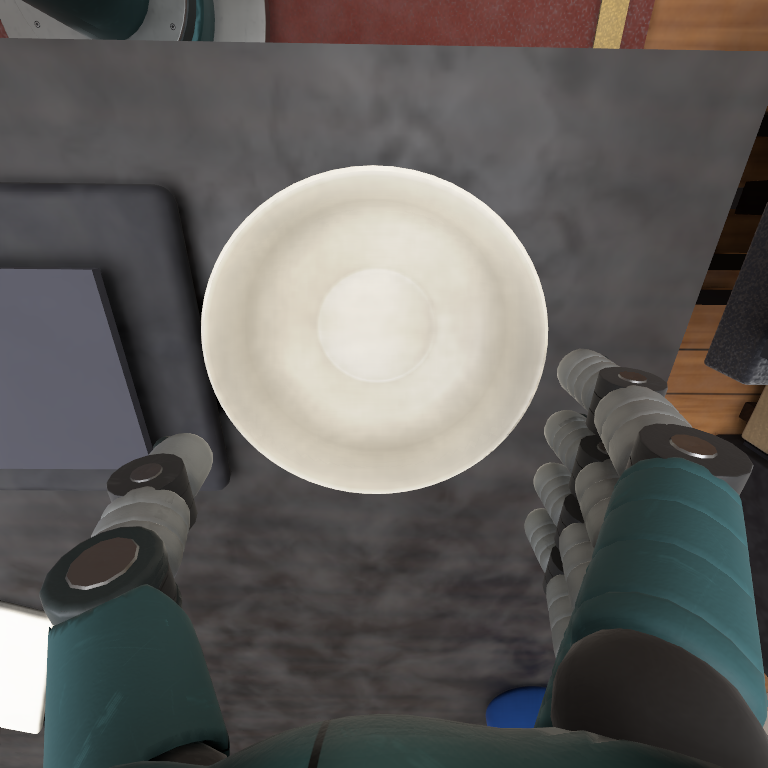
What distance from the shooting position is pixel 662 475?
6.4cm

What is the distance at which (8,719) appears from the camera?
1.249ft

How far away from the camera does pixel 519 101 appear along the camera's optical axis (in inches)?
6.84

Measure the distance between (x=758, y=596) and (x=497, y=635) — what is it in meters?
1.142

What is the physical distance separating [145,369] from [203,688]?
0.183 meters

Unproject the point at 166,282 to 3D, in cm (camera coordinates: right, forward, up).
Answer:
(-10.8, 19.0, 5.0)

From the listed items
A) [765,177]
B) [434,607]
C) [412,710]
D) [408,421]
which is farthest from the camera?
[765,177]

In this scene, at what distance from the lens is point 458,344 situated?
210mm

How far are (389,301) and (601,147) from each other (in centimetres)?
12.3

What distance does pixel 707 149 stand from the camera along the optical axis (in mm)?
182

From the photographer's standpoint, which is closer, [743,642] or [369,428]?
[743,642]

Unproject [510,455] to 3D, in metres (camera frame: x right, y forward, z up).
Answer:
(0.085, 0.258, -0.048)

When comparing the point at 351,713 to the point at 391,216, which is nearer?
the point at 391,216

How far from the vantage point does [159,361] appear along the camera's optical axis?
0.207 metres

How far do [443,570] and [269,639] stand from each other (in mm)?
173

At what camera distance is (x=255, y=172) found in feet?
0.607

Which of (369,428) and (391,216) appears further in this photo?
(369,428)

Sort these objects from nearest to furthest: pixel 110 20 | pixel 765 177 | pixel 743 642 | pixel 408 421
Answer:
pixel 743 642 → pixel 408 421 → pixel 110 20 → pixel 765 177

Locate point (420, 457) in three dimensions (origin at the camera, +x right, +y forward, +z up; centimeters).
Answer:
(2.0, 20.9, -4.0)

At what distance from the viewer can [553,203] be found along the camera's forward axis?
0.192 m

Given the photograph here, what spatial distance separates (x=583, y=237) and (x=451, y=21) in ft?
2.601

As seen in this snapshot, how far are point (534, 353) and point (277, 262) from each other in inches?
4.96

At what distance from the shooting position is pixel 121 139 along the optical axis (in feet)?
0.587
